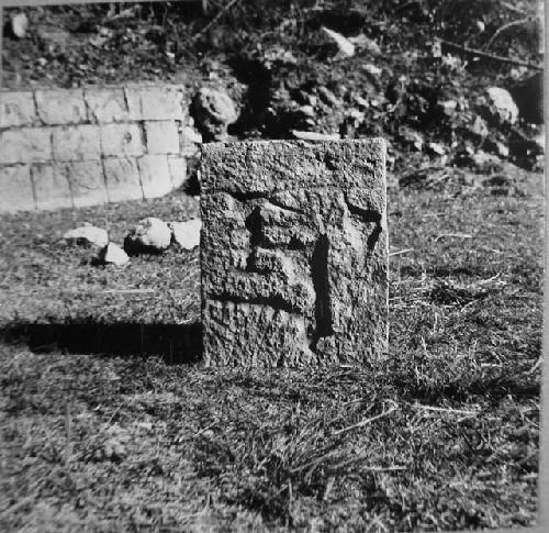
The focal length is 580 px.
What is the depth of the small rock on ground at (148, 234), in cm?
349.6
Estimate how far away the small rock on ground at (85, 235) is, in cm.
369.5
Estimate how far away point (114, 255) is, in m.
3.371
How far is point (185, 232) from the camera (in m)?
3.590
